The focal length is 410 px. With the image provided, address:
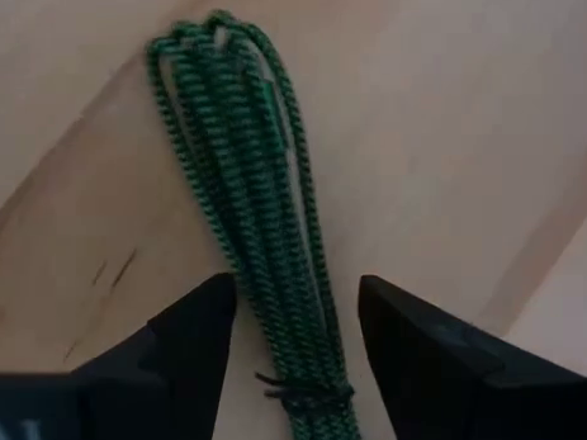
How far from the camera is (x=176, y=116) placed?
0.337ft

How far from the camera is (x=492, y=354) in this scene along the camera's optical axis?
2.64 inches

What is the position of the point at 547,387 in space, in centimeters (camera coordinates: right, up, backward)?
(2.9, -1.9, -4.9)

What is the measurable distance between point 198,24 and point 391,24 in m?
0.059

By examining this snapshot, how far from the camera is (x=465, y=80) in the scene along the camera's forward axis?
0.447 ft

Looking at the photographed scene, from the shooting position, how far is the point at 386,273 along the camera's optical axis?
130 millimetres

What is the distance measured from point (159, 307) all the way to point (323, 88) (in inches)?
3.00

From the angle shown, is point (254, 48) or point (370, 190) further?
point (370, 190)

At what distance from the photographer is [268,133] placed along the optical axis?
10.3 centimetres

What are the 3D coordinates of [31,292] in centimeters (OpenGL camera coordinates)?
(-6.5, -1.8, -9.5)

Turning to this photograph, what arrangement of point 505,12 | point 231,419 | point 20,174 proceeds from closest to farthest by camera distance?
point 20,174
point 231,419
point 505,12

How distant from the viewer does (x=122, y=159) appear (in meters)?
0.100

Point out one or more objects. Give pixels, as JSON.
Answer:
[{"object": "tie", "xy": [289, 372]}]

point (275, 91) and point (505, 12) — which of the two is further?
point (505, 12)

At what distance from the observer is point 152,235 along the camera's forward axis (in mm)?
104

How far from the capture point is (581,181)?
0.157 metres

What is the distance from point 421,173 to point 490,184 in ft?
0.091

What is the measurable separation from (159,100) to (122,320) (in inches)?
2.24
